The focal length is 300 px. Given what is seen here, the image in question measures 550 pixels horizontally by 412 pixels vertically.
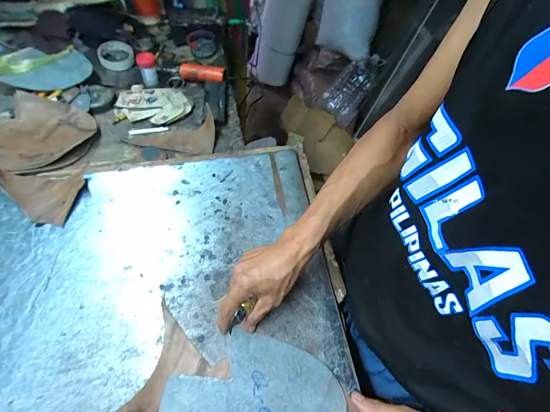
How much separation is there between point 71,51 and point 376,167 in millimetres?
781

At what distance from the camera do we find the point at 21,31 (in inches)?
31.04

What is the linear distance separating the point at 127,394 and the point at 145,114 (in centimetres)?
54.0

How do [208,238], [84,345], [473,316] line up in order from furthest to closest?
1. [208,238]
2. [84,345]
3. [473,316]

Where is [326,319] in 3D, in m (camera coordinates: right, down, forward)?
(0.074, 0.164, 0.429)

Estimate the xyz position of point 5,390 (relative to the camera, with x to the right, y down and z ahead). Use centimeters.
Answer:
(-32.4, 22.2, 35.8)

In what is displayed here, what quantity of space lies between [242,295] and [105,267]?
0.755 ft

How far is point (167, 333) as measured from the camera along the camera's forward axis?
1.321 ft

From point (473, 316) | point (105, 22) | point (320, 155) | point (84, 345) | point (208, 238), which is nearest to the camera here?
point (473, 316)

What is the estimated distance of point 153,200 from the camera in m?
0.525

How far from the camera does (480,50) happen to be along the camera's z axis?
221mm

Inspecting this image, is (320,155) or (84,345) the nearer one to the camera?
(84,345)

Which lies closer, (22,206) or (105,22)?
(22,206)

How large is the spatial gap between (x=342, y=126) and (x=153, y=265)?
1.489 m

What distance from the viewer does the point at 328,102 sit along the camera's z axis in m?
1.688

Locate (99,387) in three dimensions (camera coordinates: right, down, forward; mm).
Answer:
(-218, 225, 368)

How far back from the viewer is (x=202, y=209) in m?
0.517

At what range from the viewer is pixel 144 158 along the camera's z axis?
599 millimetres

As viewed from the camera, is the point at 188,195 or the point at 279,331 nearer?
the point at 279,331

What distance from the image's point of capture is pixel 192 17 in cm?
84.4

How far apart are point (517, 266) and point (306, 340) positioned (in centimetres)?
28.4

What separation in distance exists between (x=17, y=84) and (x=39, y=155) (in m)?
0.238

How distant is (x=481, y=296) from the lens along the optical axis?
0.239 metres
